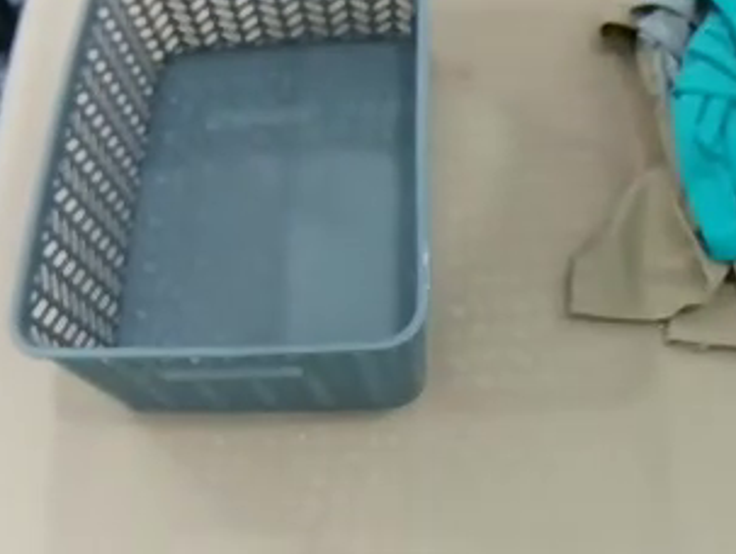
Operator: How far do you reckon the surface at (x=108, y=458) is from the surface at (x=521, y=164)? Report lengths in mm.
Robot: 338
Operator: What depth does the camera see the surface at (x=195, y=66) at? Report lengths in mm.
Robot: 659
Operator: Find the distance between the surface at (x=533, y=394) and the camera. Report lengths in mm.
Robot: 528
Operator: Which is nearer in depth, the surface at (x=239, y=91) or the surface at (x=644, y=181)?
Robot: surface at (x=644, y=181)
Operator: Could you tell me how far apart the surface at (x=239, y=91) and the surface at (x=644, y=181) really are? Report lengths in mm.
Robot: 300
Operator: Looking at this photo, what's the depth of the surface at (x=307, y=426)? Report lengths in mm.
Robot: 537
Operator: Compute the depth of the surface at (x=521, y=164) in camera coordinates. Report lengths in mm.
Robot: 597
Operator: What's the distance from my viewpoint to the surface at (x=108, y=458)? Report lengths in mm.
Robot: 546
